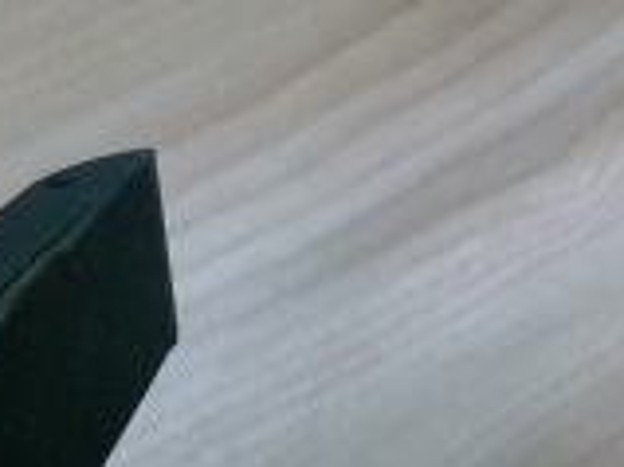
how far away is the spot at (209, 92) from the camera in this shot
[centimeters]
17.0
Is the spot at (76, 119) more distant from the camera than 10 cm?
yep
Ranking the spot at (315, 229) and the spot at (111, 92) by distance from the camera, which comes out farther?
spot at (111, 92)
